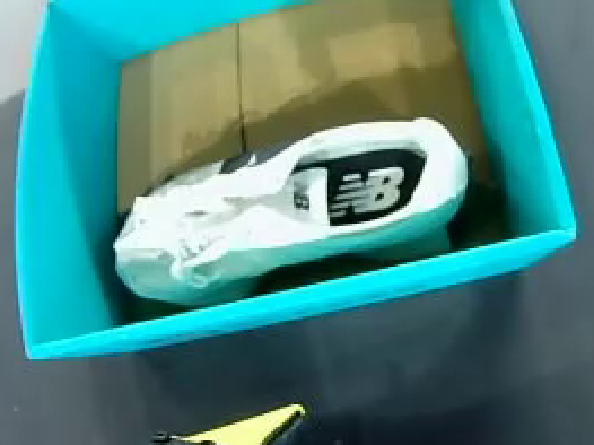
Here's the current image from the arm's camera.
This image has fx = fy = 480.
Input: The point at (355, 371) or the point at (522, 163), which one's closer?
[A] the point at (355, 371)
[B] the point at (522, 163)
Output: [B] the point at (522, 163)
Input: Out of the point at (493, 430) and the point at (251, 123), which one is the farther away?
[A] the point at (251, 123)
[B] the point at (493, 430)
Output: [A] the point at (251, 123)
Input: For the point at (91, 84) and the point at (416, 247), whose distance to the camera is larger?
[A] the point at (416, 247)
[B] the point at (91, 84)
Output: [B] the point at (91, 84)
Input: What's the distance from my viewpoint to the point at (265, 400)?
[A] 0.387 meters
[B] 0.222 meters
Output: [A] 0.387 meters
